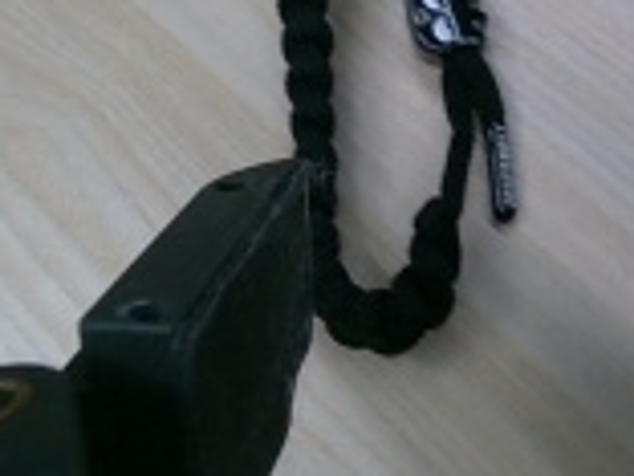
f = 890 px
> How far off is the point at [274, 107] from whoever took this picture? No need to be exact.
0.17 meters
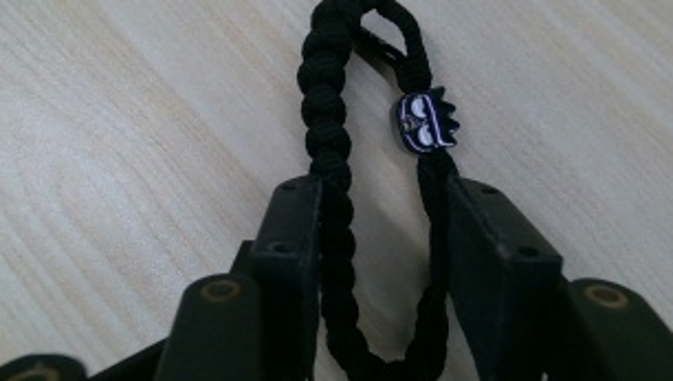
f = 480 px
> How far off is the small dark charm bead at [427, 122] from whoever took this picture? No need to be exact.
0.09 meters
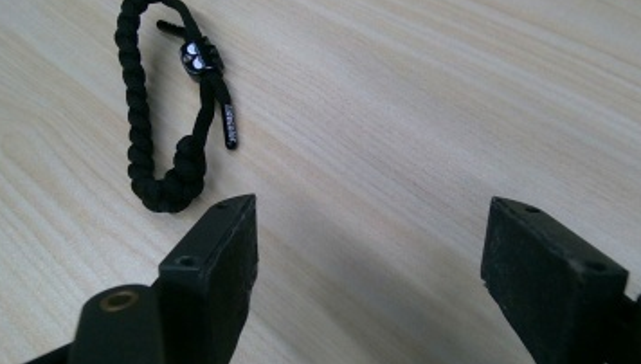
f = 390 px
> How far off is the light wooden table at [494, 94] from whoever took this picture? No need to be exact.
0.14 meters
